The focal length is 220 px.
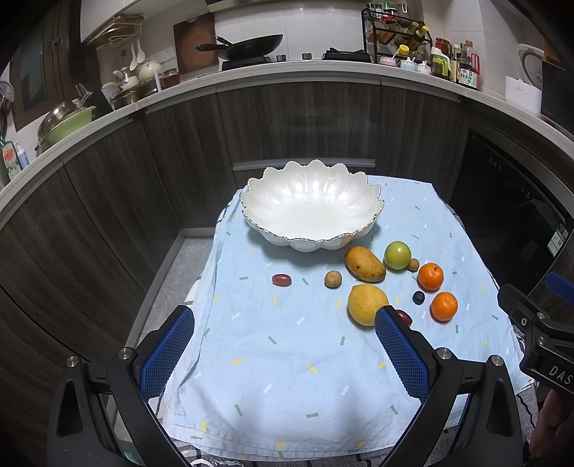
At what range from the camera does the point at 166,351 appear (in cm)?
7.3

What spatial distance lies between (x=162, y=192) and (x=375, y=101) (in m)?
1.007

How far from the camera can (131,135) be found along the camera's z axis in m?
0.658

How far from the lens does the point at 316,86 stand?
1.988 feet

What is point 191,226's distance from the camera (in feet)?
3.700

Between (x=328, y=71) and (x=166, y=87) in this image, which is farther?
(x=166, y=87)

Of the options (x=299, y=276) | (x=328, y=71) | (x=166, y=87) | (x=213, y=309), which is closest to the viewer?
(x=213, y=309)

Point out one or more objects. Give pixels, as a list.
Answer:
- white scalloped bowl (373, 212)

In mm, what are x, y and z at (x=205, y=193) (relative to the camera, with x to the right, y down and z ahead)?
(-369, -242, 963)

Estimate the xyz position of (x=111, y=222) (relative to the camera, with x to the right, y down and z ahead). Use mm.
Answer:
(-637, -81, 623)

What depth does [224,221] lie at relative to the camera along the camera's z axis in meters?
0.473

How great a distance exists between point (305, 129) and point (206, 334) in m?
0.733

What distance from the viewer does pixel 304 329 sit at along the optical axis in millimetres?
291

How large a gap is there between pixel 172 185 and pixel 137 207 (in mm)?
227

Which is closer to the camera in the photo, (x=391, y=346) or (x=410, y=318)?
(x=391, y=346)

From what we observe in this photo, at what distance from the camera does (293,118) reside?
701mm

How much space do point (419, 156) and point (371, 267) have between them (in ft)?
2.317

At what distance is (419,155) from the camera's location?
72.8cm
